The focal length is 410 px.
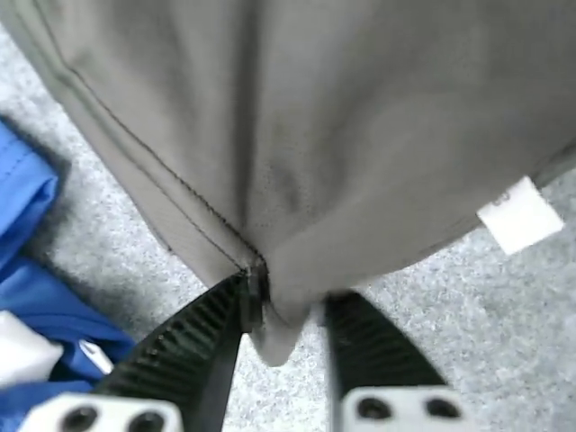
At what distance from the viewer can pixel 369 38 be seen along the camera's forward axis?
10.8 centimetres

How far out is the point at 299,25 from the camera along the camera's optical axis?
108 mm

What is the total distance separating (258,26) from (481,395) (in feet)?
0.478

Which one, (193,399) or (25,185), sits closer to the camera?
(193,399)

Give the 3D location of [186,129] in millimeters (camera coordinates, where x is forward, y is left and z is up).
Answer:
(120, 27, 24)

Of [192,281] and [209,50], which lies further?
[192,281]

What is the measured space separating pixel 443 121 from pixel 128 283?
0.115 meters

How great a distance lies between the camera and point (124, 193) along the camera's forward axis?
0.135 m

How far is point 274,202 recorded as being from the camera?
0.411ft

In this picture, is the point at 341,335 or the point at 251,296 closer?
the point at 341,335

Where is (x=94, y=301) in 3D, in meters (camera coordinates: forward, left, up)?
(0.149, 0.067, -0.033)

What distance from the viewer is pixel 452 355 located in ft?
0.473

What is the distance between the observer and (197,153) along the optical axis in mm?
122

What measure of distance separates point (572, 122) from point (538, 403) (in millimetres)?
103

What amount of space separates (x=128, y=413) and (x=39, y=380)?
0.220 feet

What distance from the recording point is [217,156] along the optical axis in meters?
0.122

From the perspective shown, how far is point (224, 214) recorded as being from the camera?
12.7 cm

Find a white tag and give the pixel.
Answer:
(519, 217)
